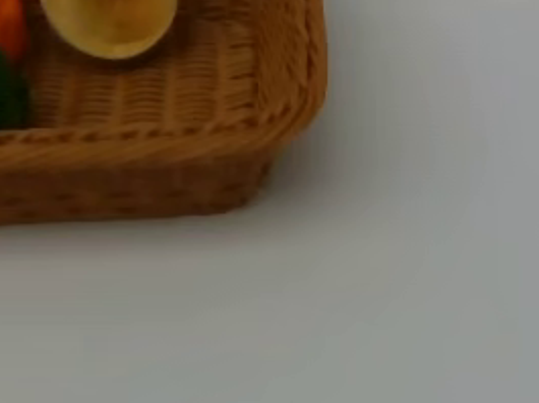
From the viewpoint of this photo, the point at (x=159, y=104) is 0.586 m away.
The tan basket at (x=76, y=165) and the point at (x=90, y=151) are 0.009 m apart.
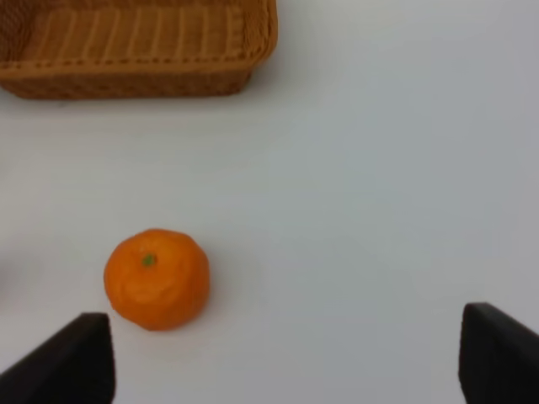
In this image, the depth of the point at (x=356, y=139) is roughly 0.472 m.
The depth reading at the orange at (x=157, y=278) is 0.341 m.
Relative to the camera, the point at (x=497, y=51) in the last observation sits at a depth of 0.534 m.
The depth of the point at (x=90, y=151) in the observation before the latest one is 0.477 m.
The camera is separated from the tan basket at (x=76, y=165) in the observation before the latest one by 0.480 m.
